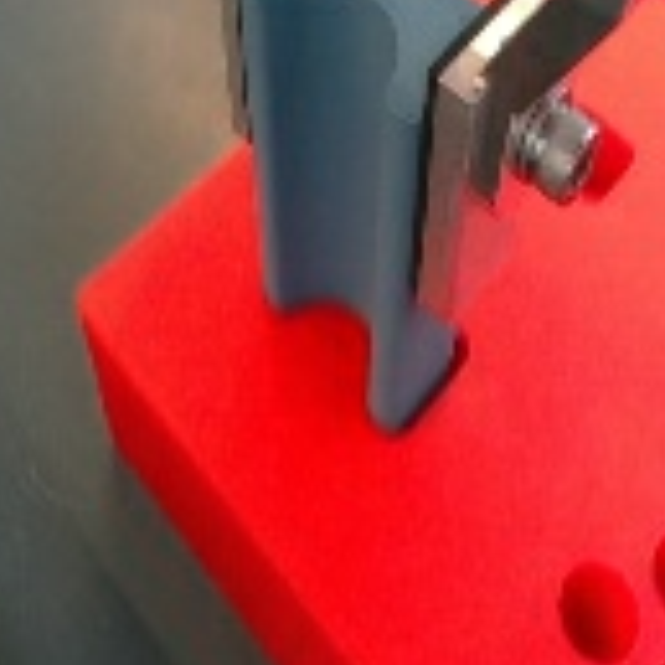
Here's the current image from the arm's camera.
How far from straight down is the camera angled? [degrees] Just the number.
35

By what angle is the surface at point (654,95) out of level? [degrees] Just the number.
1

